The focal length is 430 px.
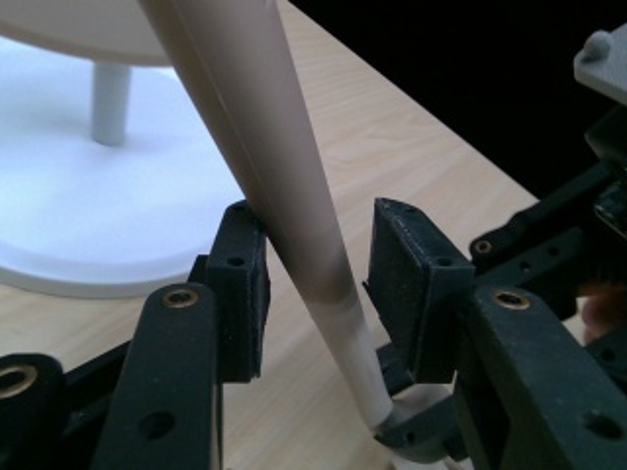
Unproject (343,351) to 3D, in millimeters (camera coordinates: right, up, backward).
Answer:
(9, -36, -132)

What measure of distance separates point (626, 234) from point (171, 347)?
14.2cm

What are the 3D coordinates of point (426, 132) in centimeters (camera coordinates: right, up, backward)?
(12.1, 11.1, -46.7)

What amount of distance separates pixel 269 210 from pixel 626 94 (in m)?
0.098

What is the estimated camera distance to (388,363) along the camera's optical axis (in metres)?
0.169

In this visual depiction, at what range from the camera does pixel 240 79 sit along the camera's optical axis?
0.228 feet

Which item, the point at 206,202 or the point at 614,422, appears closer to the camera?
the point at 614,422

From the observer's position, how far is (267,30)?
6.8cm

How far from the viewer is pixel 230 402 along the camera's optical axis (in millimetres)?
189

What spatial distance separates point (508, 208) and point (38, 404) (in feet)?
1.464

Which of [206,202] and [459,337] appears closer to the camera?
[459,337]

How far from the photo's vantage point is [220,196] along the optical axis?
0.254 meters

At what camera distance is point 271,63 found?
0.071 m

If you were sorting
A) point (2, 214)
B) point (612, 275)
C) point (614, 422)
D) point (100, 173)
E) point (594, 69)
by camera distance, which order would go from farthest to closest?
point (100, 173)
point (2, 214)
point (612, 275)
point (594, 69)
point (614, 422)

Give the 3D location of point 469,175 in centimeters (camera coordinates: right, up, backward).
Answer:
(15.8, 6.1, -44.2)

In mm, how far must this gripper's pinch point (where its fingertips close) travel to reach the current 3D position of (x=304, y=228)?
20

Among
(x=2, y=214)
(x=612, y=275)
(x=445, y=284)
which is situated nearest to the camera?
(x=445, y=284)

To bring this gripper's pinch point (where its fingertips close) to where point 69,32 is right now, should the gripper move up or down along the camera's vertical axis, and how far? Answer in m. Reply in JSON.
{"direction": "up", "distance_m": 0.074}

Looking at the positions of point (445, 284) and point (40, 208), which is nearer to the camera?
point (445, 284)

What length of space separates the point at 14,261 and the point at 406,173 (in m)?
0.308

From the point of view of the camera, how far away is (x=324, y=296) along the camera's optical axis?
109mm

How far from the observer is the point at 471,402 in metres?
0.075

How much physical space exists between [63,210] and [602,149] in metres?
0.223

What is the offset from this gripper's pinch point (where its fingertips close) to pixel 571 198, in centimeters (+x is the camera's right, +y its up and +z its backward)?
(8.8, 1.5, -4.4)

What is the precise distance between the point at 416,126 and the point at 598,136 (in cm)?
34.3

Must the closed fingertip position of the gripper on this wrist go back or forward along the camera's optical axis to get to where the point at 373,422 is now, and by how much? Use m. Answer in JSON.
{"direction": "forward", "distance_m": 0.056}

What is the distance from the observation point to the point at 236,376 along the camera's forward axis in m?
0.083
